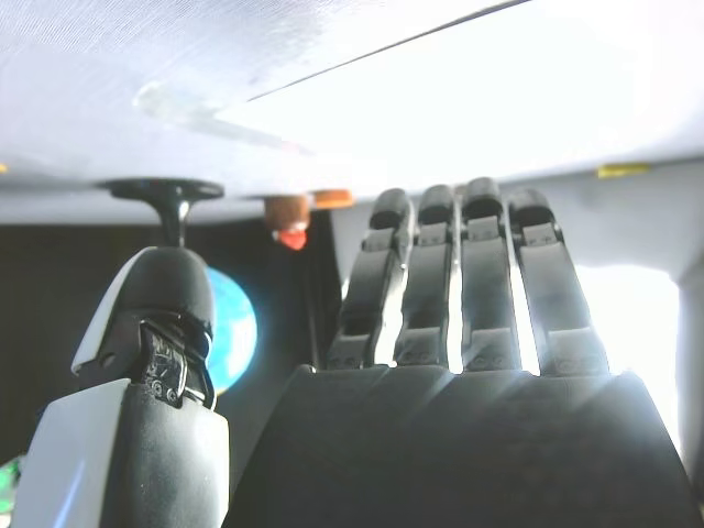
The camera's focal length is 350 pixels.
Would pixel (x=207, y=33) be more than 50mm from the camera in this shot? yes
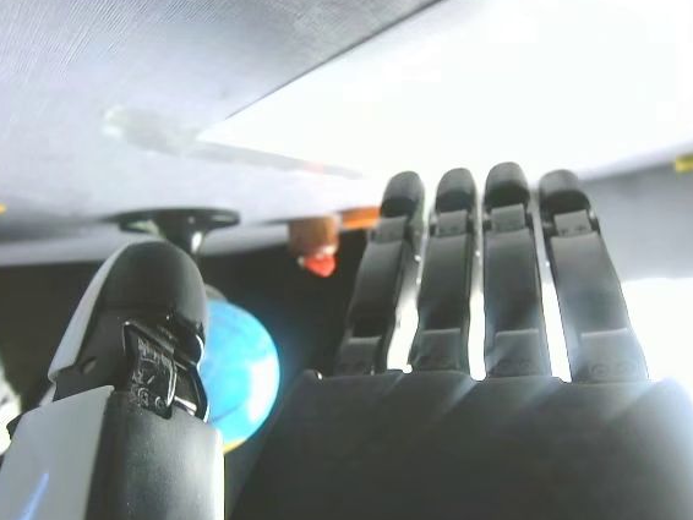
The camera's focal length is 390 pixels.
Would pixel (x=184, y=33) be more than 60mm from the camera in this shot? yes
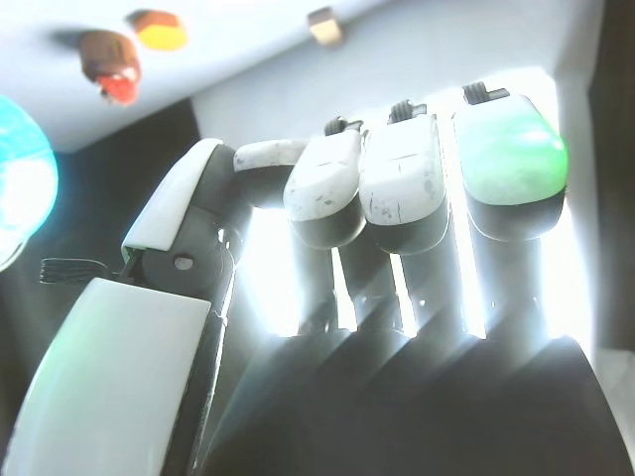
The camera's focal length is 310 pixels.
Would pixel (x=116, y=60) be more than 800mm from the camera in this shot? no
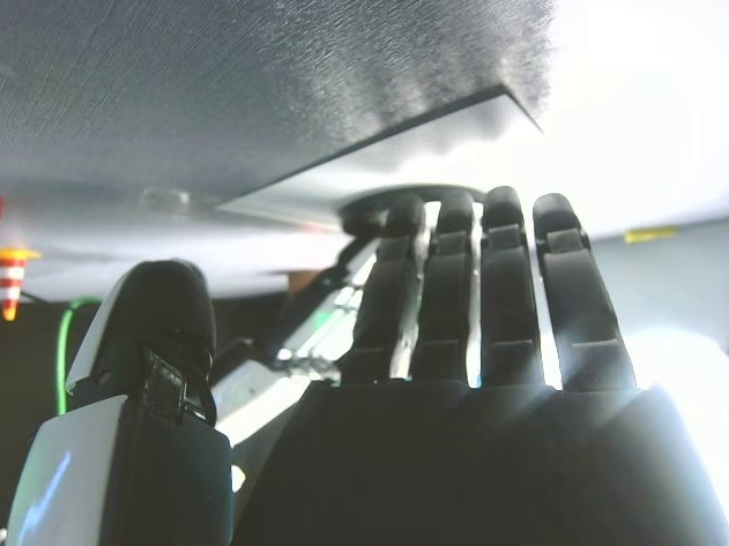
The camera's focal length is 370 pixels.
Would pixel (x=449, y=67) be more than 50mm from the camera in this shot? yes
